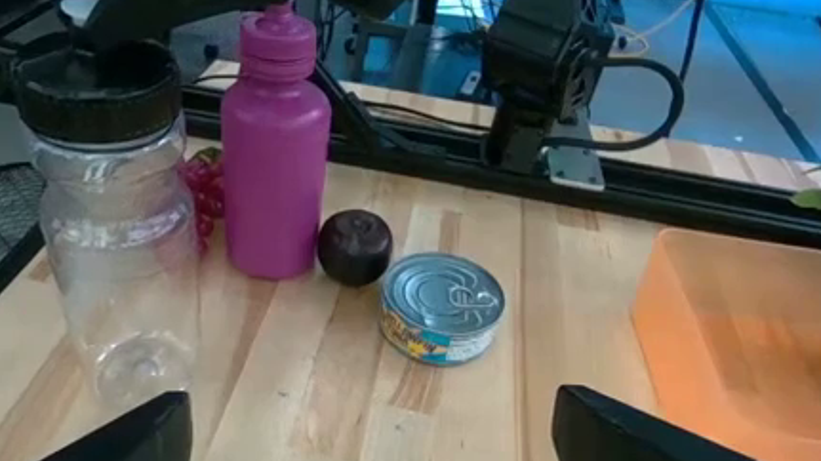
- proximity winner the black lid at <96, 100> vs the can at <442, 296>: black lid
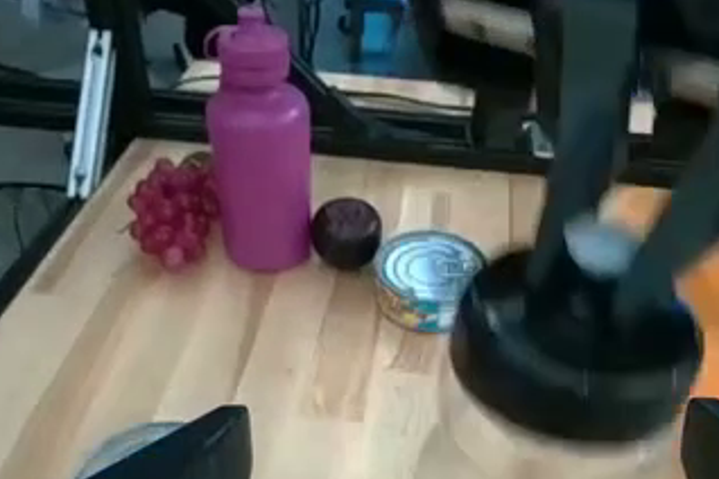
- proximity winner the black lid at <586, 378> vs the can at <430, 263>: black lid
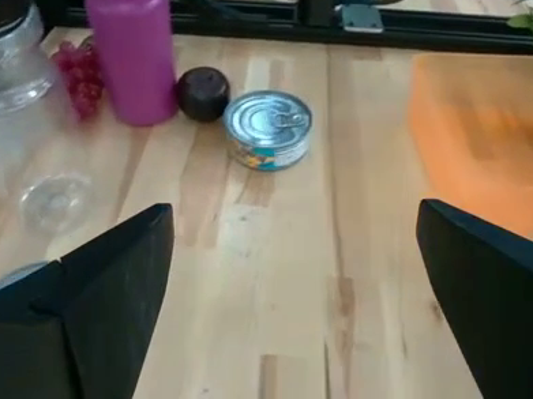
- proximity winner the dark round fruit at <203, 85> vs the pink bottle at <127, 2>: pink bottle
